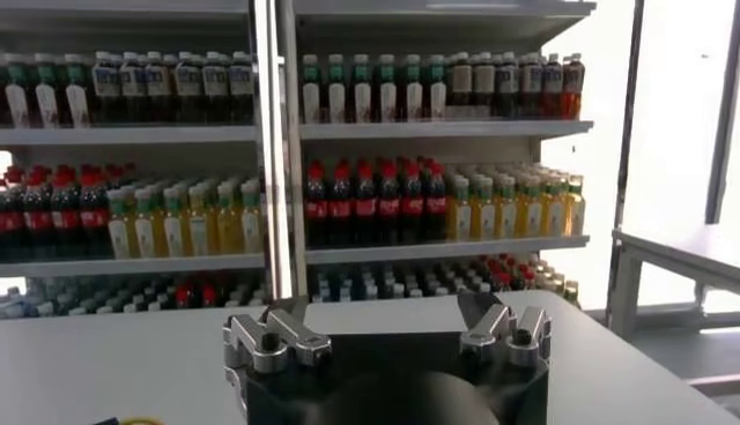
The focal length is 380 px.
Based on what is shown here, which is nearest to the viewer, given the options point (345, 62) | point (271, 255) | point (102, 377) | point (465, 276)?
point (102, 377)

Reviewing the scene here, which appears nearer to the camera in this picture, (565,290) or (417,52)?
(565,290)

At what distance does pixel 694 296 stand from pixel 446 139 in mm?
1772

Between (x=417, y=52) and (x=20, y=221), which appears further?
(x=417, y=52)

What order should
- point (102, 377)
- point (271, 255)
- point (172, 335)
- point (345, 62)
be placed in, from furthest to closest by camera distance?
point (345, 62)
point (271, 255)
point (172, 335)
point (102, 377)

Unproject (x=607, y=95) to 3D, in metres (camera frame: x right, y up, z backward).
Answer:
(0.962, 0.504, -1.571)

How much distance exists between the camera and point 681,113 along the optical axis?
175.7cm

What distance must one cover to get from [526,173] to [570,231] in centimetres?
22.6

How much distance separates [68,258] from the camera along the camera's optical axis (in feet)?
3.493

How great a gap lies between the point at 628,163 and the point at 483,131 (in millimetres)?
409

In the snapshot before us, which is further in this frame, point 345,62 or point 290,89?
point 345,62

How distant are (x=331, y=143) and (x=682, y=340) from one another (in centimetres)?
202.6

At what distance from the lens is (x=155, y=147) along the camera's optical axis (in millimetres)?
1342

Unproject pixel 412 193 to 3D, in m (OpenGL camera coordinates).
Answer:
(0.110, 0.070, -1.126)

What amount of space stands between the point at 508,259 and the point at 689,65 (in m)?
1.328

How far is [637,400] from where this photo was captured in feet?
1.197

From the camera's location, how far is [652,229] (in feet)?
3.361

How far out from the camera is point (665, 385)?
0.384 m

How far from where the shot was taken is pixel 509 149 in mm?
1490

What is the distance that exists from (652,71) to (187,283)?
6.797 feet

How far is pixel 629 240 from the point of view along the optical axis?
982 millimetres

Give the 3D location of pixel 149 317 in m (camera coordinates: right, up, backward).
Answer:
(-0.328, -0.146, -0.555)

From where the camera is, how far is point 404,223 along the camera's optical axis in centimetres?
114.7
